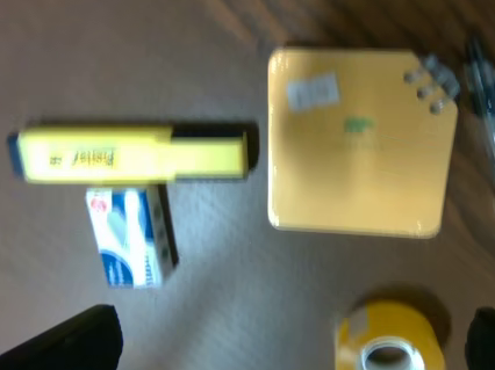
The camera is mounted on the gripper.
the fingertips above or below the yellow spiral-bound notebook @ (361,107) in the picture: Below.
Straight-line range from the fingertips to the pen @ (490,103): 128 mm.
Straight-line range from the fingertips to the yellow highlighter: 119 mm.
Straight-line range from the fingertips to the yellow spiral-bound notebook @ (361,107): 100 mm.
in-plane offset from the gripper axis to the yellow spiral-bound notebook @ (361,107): 31 mm to the right, then 34 mm up.
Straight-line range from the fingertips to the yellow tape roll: 135 mm.
